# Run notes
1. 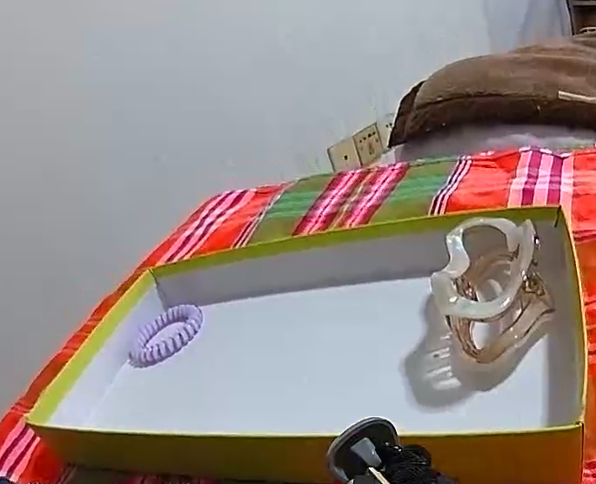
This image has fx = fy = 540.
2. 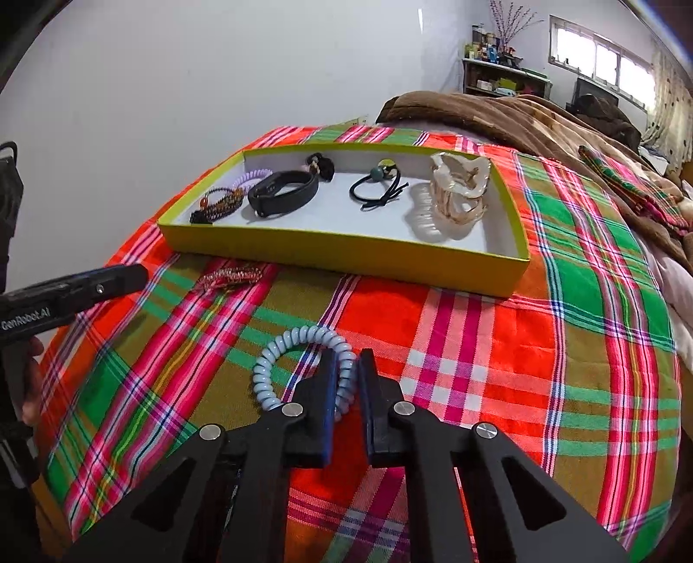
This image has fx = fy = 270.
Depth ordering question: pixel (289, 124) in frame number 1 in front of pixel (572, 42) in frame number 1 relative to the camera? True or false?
false
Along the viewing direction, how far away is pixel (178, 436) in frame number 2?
~10.6 cm
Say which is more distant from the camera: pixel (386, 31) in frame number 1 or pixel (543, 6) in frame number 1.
pixel (543, 6) in frame number 1
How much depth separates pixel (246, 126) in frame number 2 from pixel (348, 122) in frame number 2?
~31.1 cm
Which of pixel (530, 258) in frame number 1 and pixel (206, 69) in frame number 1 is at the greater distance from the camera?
pixel (206, 69) in frame number 1
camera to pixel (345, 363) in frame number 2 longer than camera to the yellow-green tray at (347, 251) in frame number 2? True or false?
false
